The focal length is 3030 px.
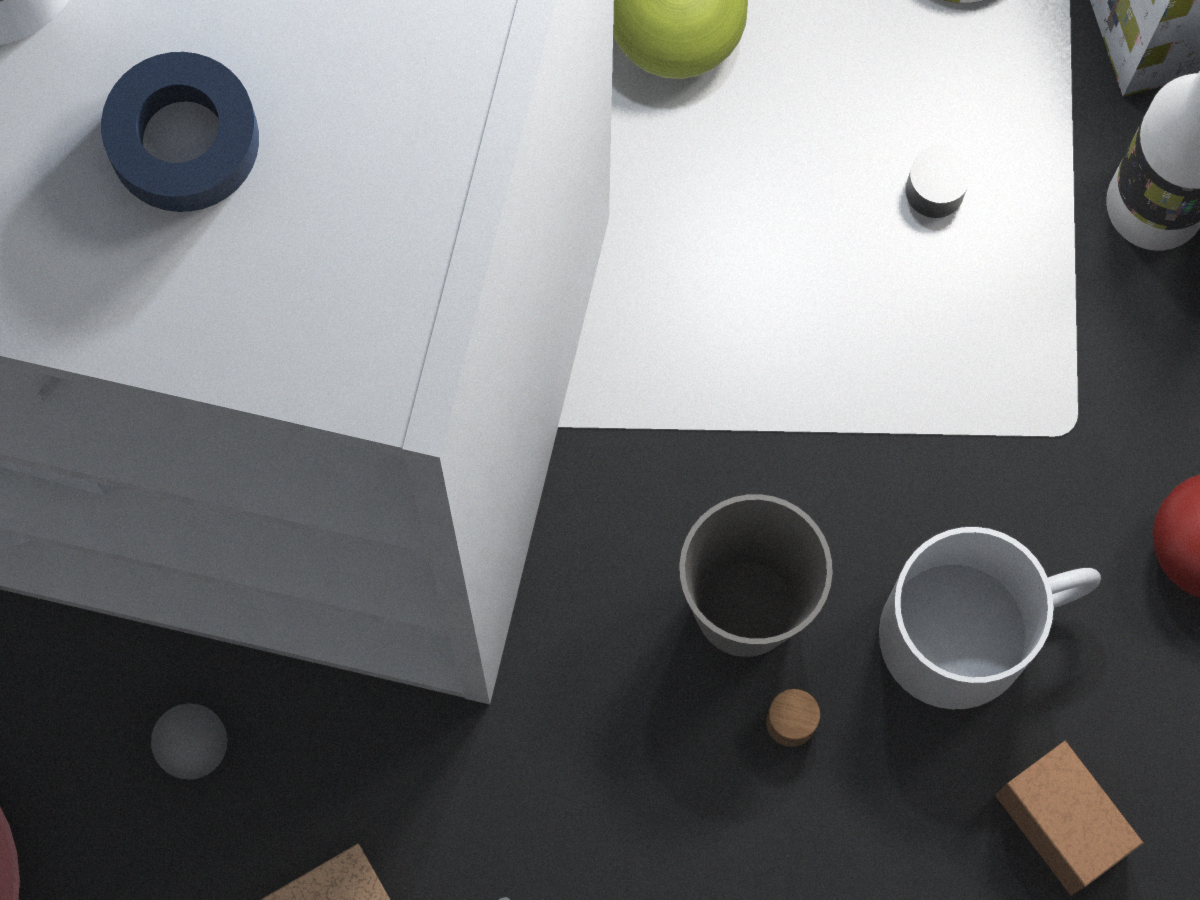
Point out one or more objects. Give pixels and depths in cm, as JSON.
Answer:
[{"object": "mug", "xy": [971, 616], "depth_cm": 175.5}]

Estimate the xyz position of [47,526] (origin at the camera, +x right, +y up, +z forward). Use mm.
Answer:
(-283, -39, 1552)

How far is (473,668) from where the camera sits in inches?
64.22

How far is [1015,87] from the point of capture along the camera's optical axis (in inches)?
72.23

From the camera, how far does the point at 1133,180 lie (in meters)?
1.74

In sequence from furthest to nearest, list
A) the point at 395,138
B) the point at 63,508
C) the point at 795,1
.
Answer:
the point at 795,1, the point at 63,508, the point at 395,138

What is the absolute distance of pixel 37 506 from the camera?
61.19 inches

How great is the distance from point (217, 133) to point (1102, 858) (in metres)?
0.75

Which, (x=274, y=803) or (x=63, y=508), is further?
(x=274, y=803)

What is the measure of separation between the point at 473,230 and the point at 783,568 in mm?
607

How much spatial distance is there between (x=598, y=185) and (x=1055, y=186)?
1.035 feet

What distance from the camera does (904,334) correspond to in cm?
179.8

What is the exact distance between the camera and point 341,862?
1.70 metres

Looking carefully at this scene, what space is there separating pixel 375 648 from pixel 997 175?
46.9 centimetres

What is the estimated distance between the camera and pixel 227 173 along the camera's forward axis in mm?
1163

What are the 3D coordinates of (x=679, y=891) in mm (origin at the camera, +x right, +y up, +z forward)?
(45, -251, 1721)

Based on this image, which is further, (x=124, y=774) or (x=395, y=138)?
(x=124, y=774)

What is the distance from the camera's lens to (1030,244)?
71.30 inches
